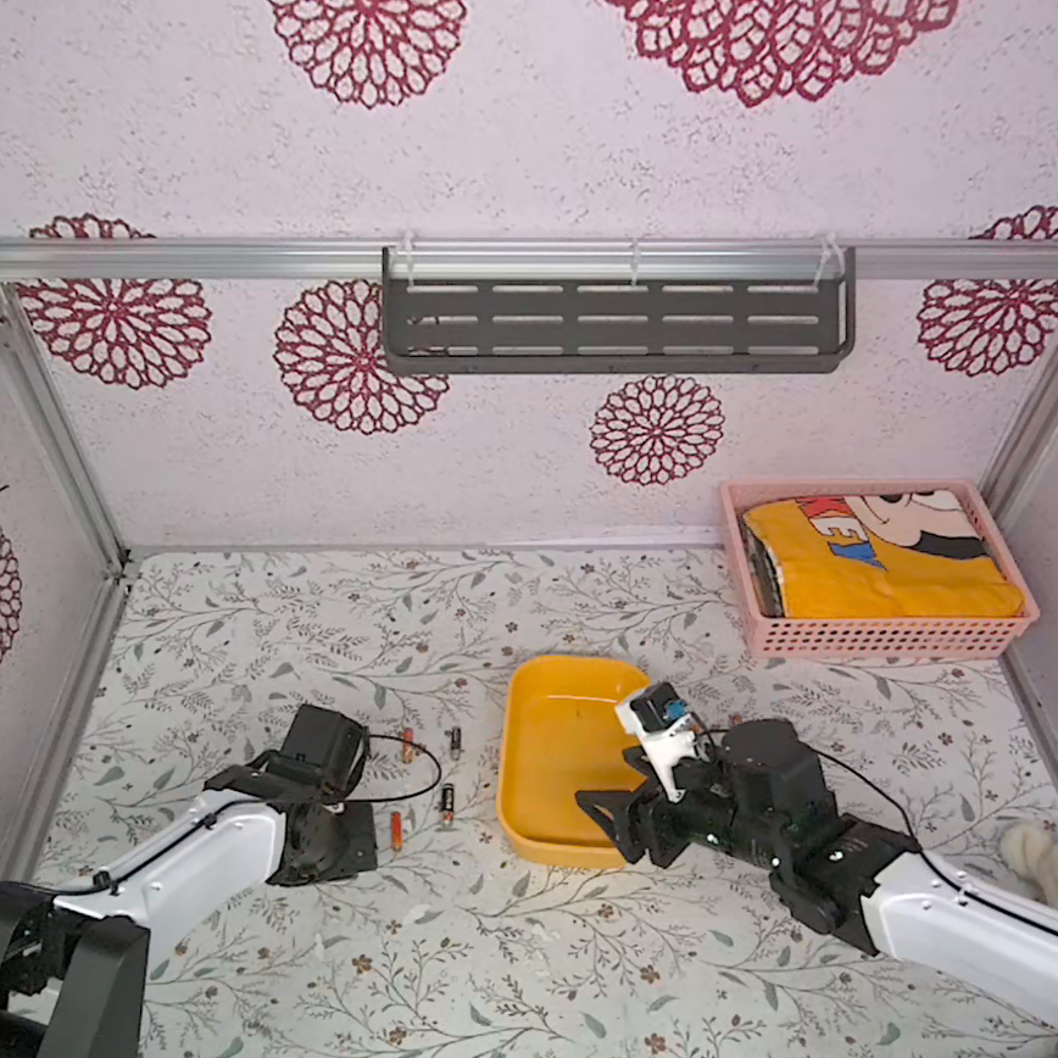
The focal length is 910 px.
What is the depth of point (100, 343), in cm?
104.2
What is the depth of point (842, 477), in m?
1.208
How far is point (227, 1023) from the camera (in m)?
0.850
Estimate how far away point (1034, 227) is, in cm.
95.6
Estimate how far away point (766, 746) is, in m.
0.658
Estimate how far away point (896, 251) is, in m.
0.948
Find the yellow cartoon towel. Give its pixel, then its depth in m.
(884, 555), 1.135 m
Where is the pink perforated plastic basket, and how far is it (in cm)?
(828, 569), 108.7 cm
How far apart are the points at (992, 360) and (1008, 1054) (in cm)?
76.9
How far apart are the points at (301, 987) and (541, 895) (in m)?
0.252
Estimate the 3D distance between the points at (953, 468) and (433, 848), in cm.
83.9
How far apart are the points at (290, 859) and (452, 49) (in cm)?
72.2
